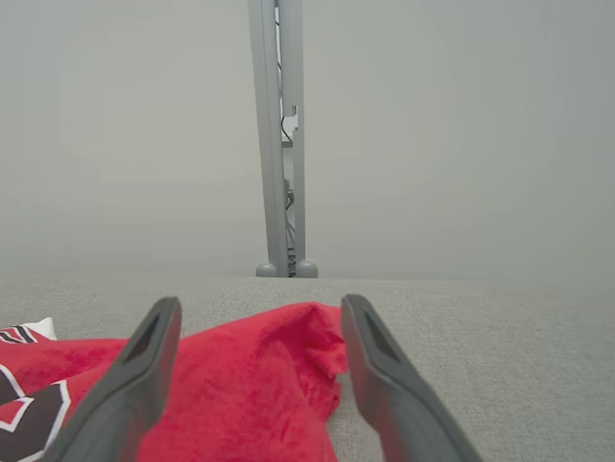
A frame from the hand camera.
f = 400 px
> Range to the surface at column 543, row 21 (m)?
I'd say 0.578 m.
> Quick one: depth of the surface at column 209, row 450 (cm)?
16.5 cm from the camera.
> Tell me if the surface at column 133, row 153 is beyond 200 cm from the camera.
No.
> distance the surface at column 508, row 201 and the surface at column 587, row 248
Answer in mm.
About 153 mm, straight-line.
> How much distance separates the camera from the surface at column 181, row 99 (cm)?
Estimated at 62.6 cm.
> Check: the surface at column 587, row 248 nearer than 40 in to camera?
Yes.
